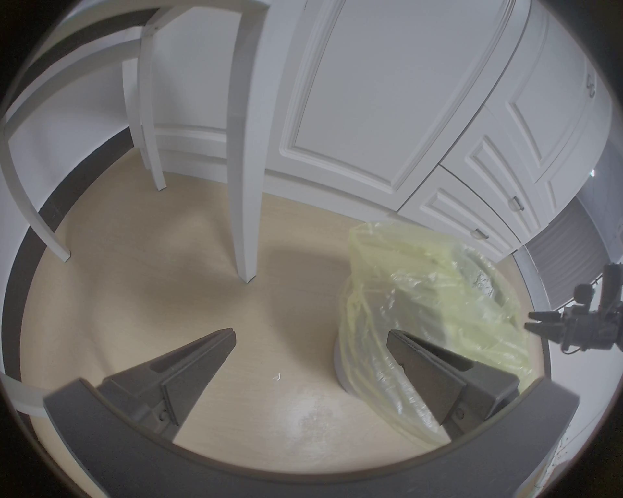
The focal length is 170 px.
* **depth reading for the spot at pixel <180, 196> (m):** 0.360
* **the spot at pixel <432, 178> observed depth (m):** 0.350
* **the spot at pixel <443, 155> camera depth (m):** 0.296
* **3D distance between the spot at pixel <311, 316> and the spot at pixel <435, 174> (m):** 0.443
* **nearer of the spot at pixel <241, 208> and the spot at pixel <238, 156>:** spot at pixel <238, 156>
